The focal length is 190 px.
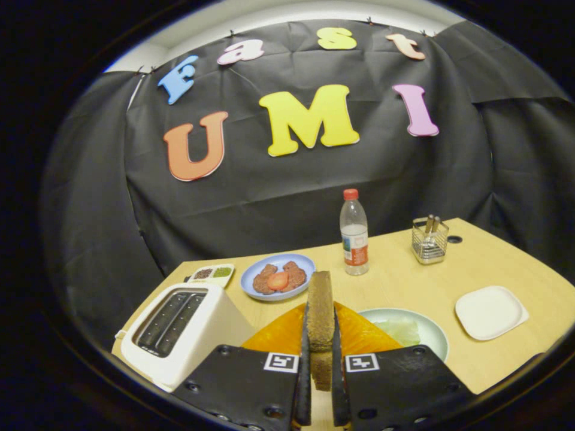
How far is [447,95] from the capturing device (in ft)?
1.575

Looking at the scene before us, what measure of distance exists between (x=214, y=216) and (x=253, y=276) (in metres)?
0.384

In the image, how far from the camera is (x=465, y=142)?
0.533 metres

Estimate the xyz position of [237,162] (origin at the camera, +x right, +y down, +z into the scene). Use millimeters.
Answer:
(-208, -240, 731)

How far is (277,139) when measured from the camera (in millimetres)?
702

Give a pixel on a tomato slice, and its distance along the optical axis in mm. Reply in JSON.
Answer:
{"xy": [277, 281], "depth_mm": 463}

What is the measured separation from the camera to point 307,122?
0.671 metres

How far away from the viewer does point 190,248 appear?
2.655 feet

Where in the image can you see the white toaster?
[184,329]

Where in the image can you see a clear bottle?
(354,236)

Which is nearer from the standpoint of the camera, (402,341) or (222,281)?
(402,341)

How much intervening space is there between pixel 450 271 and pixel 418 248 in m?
0.121

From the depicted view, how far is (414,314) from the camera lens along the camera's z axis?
0.739 ft

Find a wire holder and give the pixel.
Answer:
[429,240]

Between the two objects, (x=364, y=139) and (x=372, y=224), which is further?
(x=372, y=224)

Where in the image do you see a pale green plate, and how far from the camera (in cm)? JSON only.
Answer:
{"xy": [430, 334], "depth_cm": 17.7}

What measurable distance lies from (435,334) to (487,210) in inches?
35.63

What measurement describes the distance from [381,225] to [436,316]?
1.877 ft

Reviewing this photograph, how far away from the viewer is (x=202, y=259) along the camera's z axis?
2.717 ft

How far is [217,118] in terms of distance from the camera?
68.3cm

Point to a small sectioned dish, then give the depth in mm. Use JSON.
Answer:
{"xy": [212, 273], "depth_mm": 582}

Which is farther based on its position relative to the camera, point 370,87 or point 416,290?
point 370,87

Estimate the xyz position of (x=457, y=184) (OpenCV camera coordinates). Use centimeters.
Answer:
(76.7, -17.8, 61.6)
